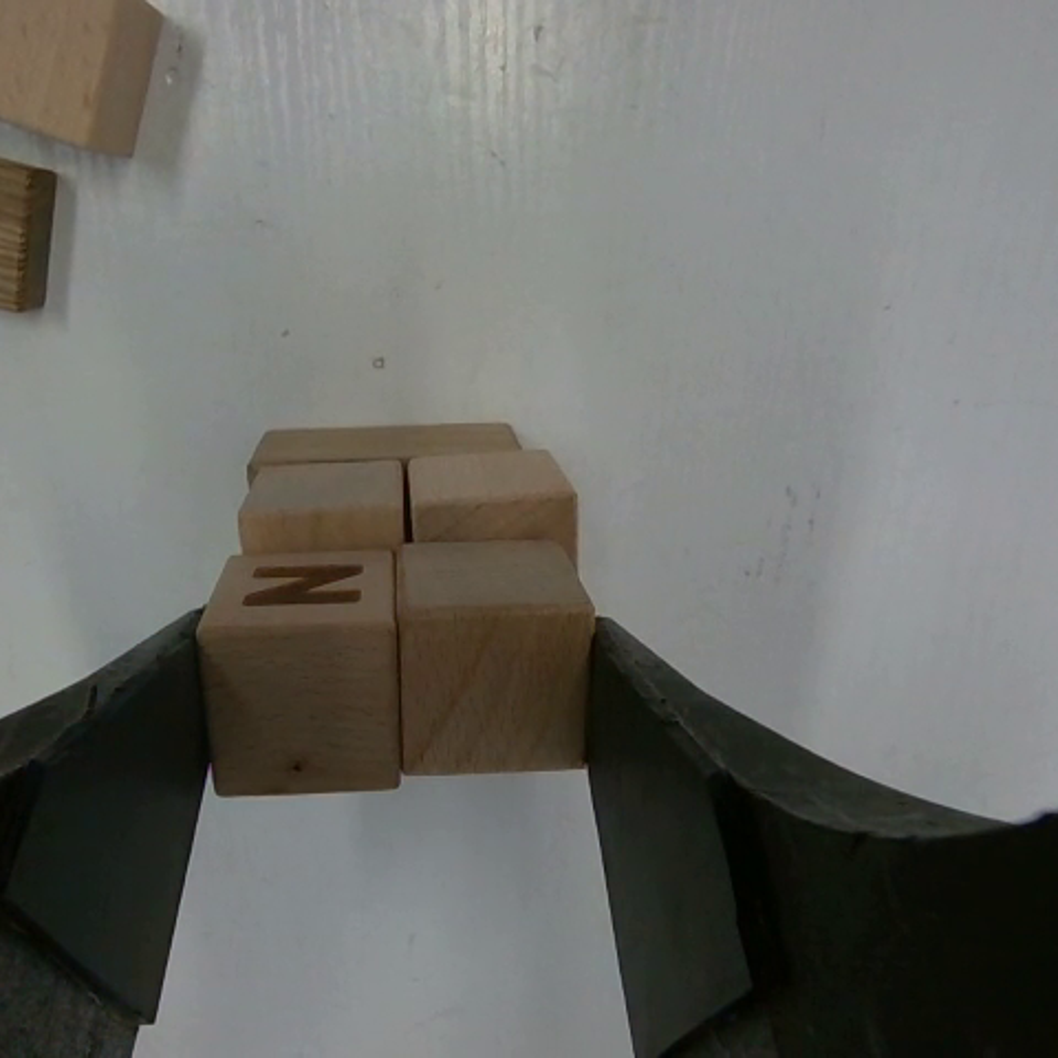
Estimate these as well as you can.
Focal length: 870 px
* **the tower measured width (mm):** 58
